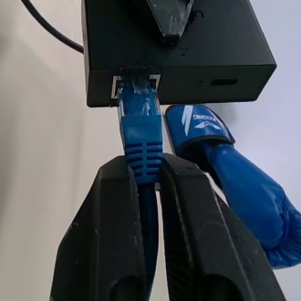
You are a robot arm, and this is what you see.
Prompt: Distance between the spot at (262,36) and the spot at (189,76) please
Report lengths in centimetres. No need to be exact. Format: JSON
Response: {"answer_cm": 3}

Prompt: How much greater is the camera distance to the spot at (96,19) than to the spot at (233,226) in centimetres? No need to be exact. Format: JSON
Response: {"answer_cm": 3}

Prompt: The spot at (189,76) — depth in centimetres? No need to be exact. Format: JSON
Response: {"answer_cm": 11}

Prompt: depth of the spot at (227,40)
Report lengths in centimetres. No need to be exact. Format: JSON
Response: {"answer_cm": 11}

